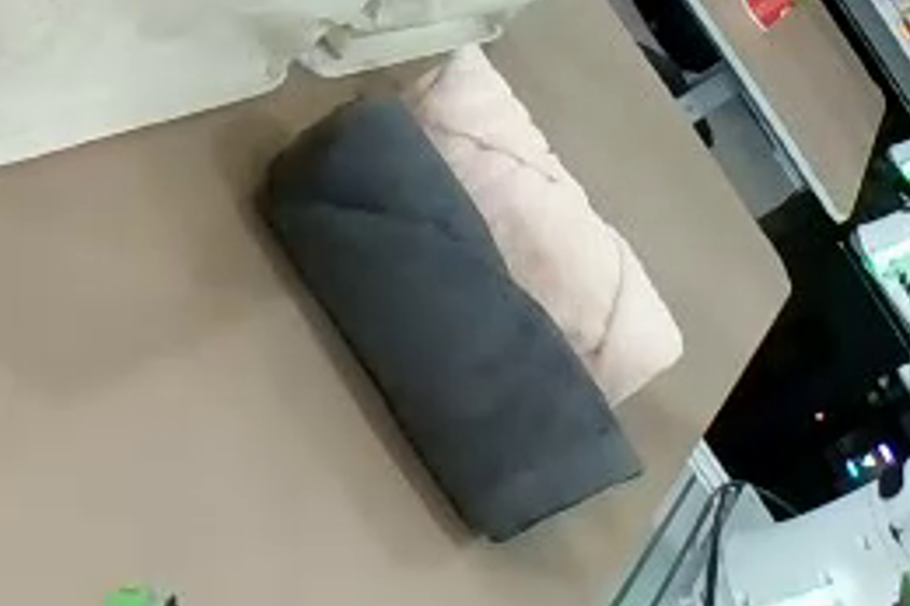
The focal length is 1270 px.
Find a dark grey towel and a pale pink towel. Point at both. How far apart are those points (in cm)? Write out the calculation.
Dark grey towel: at (498, 401), depth ~ 55.2 cm
Pale pink towel: at (568, 257), depth ~ 69.2 cm
Offset in the image plane ~ 7.3 cm
Depth offset = 69.2 - 55.2 = 14.0 cm
Straight-line distance = sqrt(offset in the image plane**2 + depth offset**2) = sqrt(7.3**2 + 14.0**2) = 15.8 cm
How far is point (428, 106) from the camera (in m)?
0.700
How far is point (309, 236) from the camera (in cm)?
56.4
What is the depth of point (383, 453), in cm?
56.9
